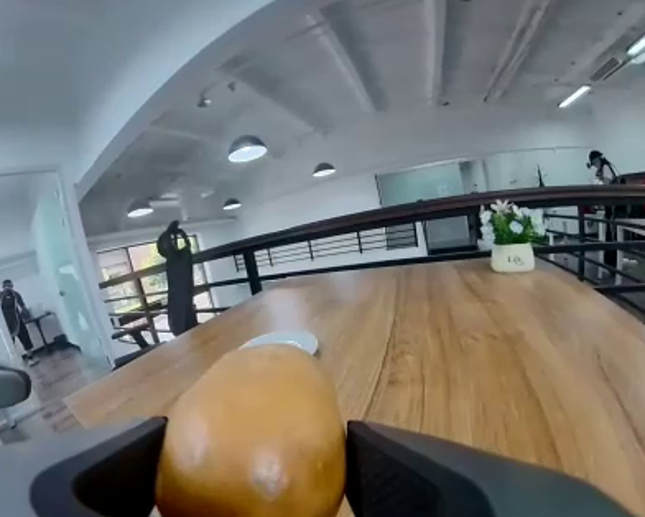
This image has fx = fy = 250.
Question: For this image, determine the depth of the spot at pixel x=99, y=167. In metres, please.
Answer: 1.82

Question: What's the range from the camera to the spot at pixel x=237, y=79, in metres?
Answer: 3.45

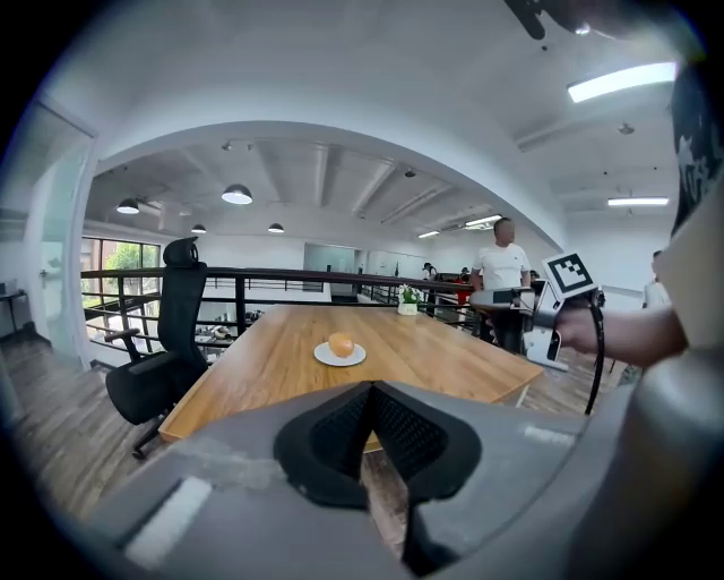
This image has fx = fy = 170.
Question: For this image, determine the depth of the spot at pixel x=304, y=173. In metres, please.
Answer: 3.92

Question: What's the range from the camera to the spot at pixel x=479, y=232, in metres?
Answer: 4.93

